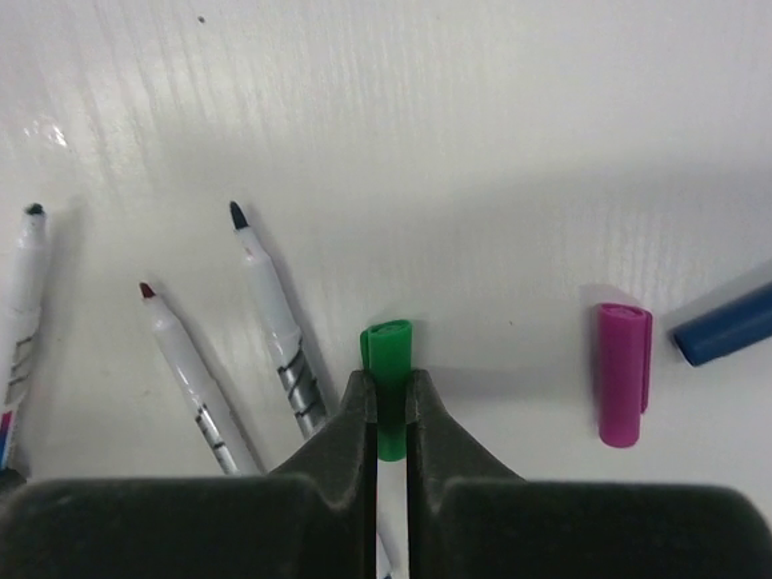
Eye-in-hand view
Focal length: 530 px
Question: A person stands opposite the camera, facing it. Is 'reach right from the magenta cap at (x=624, y=327)' the right advice for getting the green cap at (x=384, y=343)?
Answer: Yes

Question: Splitting the picture with one vertical line so the green cap at (x=384, y=343) and the magenta cap at (x=624, y=327) land on different sides, which side gets the green cap at (x=384, y=343): right or left?
Answer: Left

